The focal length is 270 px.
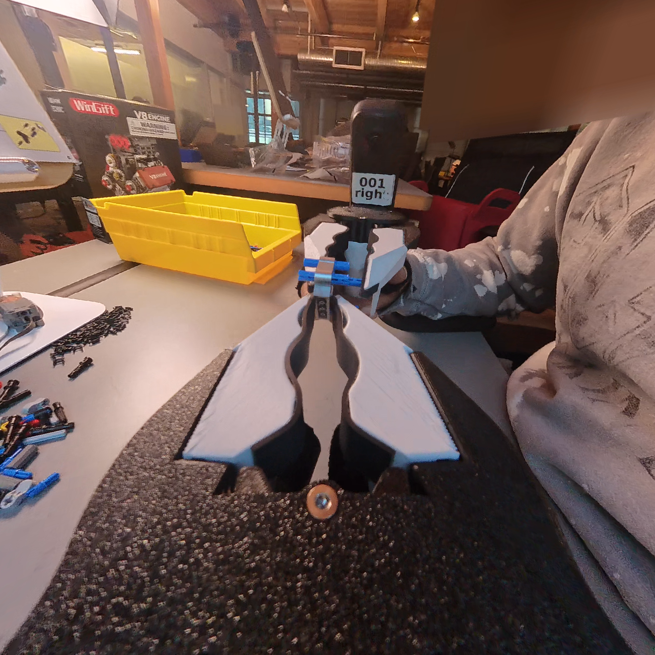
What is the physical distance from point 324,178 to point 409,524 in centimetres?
78.8

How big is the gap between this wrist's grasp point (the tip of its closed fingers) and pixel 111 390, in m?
0.230

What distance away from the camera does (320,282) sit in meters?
0.129

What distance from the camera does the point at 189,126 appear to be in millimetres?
4083

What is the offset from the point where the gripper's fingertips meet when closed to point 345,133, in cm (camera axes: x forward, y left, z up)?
(51.7, -4.4, 45.8)

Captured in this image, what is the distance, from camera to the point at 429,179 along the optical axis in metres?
3.812

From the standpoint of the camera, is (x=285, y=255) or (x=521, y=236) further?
(x=285, y=255)

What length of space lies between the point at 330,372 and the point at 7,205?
2.133m

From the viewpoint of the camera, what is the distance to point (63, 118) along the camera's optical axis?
46.8 cm

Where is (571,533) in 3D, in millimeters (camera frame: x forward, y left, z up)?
(180, -160, -135)

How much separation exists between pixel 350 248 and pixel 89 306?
0.350 metres

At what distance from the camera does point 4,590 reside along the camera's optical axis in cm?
13.6

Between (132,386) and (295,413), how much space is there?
25.3cm

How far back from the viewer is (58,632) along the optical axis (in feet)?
0.131

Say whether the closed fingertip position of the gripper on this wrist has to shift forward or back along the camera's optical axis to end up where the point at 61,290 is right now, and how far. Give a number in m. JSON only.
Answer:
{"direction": "forward", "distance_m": 0.243}

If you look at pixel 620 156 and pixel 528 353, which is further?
pixel 528 353

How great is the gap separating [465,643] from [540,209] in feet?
1.228

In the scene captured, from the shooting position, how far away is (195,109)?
4378 millimetres

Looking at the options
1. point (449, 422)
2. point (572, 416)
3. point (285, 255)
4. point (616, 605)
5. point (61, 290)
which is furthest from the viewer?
point (285, 255)

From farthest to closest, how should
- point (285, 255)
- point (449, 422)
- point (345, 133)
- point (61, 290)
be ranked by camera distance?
1. point (345, 133)
2. point (285, 255)
3. point (61, 290)
4. point (449, 422)

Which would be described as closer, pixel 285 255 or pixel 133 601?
pixel 133 601

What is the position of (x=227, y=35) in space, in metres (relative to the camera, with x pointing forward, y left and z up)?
(4.747, 1.736, 5.048)

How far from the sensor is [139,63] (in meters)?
3.400

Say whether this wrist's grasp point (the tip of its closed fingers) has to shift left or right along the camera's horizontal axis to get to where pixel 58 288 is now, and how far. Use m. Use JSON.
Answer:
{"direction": "left", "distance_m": 0.392}

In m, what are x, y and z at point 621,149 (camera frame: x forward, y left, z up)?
(0.199, -0.214, 0.129)

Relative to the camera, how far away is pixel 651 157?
17.6cm

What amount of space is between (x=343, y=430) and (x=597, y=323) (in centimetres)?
21.1
